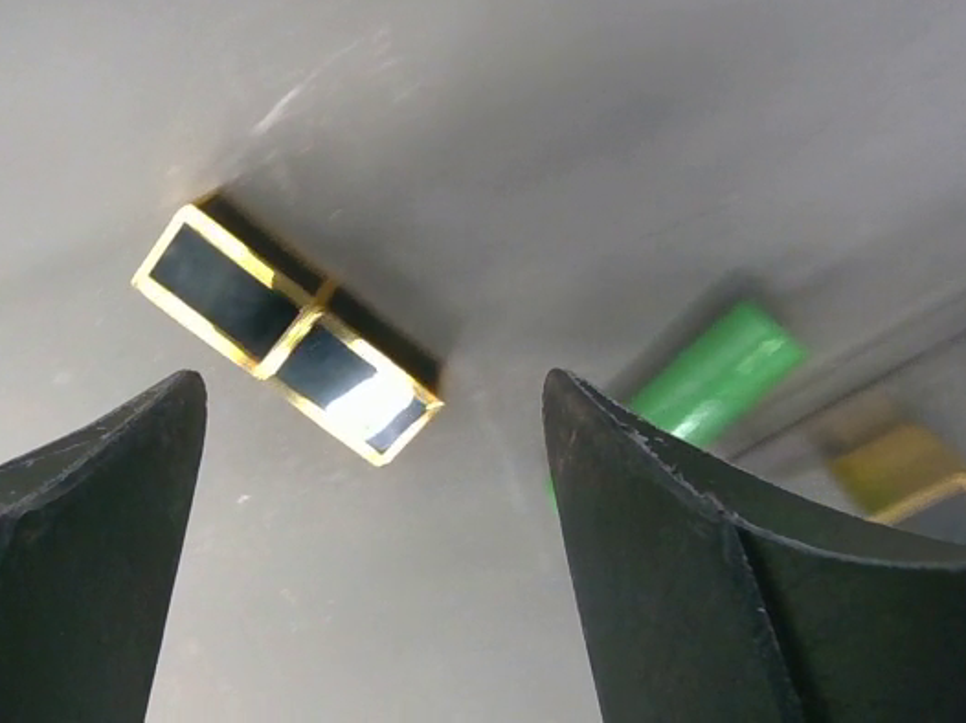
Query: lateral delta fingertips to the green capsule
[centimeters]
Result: Right 7.9 centimeters
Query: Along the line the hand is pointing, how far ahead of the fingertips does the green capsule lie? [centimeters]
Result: 1.1 centimeters
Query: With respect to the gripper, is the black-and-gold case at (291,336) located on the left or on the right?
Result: Left
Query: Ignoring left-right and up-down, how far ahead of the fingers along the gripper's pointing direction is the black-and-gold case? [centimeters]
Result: 1.9 centimeters
